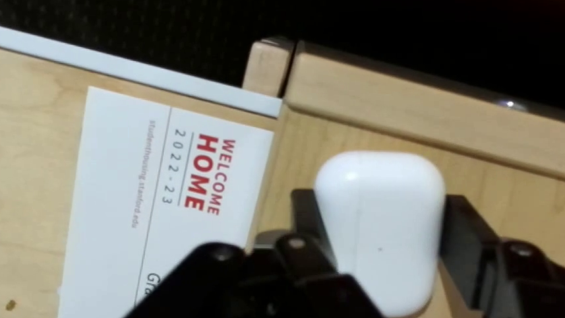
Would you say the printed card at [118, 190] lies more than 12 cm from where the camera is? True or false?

true

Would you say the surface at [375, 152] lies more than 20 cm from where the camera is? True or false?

false

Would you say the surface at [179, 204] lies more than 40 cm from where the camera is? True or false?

false

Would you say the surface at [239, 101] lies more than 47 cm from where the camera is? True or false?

false

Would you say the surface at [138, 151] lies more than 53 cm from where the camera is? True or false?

false

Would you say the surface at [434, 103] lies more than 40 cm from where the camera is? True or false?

false

